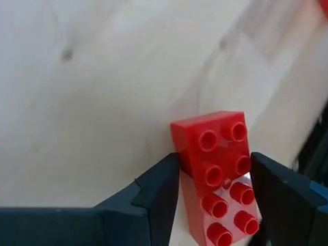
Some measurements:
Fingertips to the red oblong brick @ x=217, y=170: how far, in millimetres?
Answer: 12
